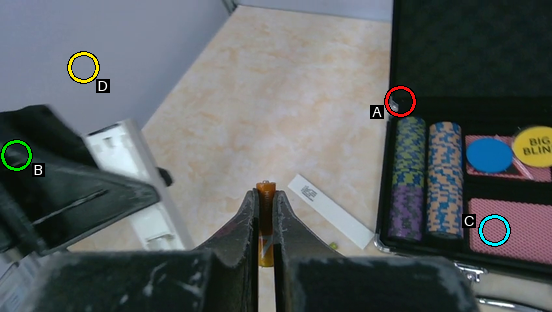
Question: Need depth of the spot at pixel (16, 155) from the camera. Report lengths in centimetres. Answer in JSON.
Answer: {"result_cm": 17.2}

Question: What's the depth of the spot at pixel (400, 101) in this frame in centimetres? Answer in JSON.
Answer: {"result_cm": 42.1}

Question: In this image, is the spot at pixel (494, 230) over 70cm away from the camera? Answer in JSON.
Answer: {"result": false}

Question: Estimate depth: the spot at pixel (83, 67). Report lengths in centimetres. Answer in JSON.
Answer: {"result_cm": 56.4}

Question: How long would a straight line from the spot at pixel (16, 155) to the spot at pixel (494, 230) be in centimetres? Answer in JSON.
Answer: {"result_cm": 45.6}

